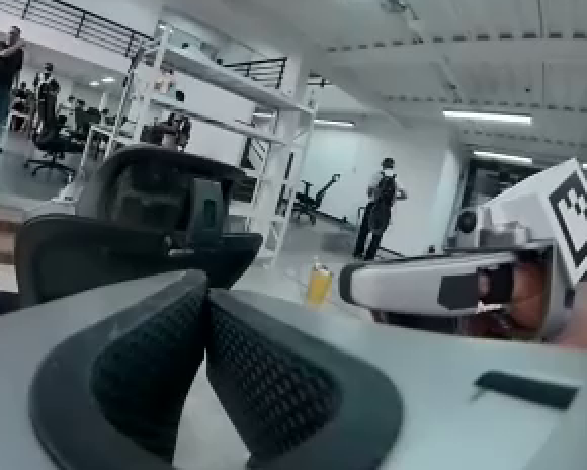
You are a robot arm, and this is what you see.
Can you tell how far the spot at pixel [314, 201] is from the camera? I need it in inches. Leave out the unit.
229.9
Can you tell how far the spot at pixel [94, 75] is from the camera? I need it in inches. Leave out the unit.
164.8
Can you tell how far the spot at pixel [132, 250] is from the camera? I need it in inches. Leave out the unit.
17.9
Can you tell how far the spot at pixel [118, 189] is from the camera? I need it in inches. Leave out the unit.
17.4
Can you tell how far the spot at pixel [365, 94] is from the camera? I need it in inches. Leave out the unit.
179.8
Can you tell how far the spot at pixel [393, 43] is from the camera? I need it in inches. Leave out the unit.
123.4
